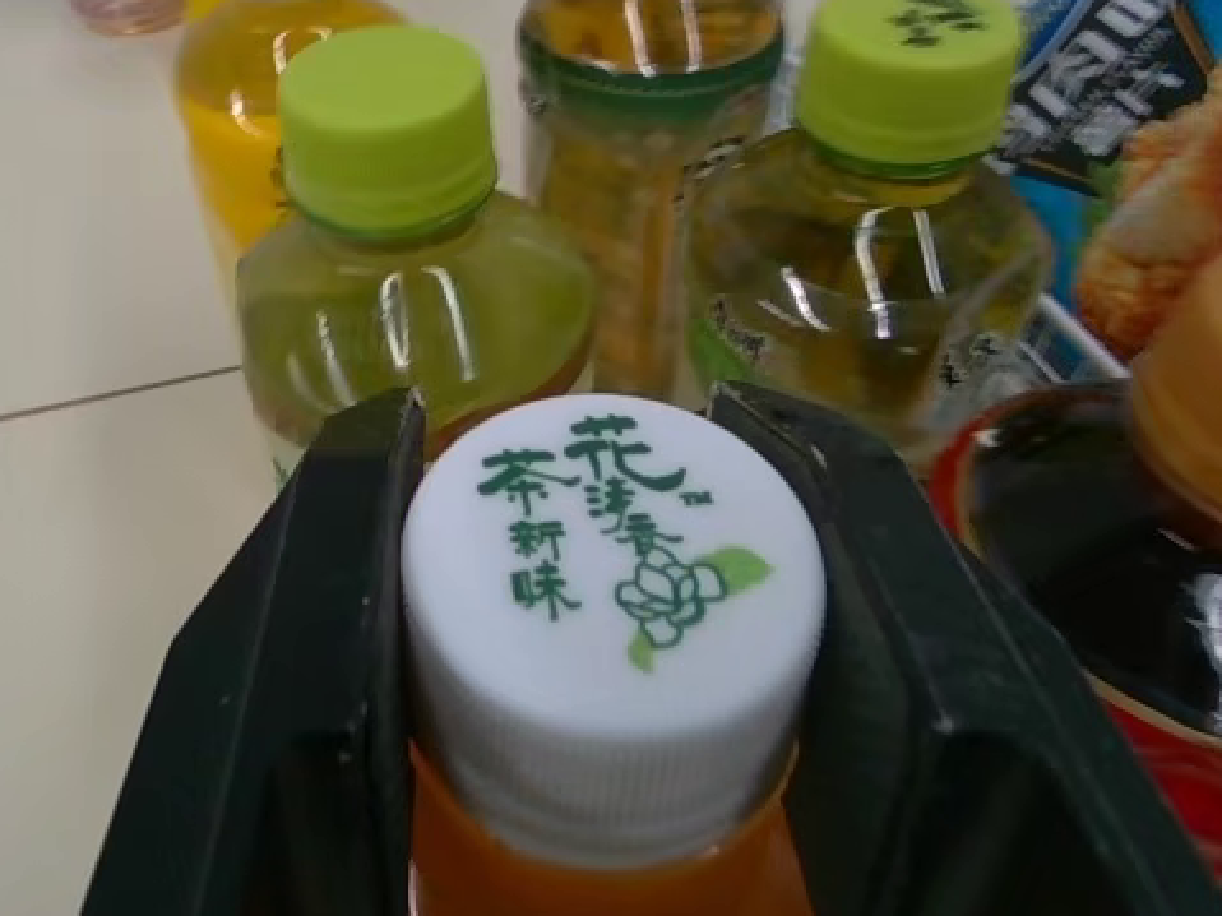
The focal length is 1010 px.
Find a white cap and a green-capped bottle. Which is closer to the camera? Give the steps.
White cap: pixel (613, 572), depth ≈ 6.9 cm
Green-capped bottle: pixel (868, 266), depth ≈ 15.9 cm
Comparison: 6.9 < 15.9
Closer: white cap
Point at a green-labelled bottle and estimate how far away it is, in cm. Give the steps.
Pixel: (409, 274)
Edge pixels: (244, 260), (553, 223)
Span in pixels = √((553 - 244)² + (260 - 223)²) = 311 px
Actual span ≈ 5.1 cm
Distance from the camera = focal length × actual span / span in pixels = 1010 × 5.1 / 311 = 16.6 cm
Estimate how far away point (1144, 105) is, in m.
0.25
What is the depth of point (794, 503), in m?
0.07
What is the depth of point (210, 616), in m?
0.06
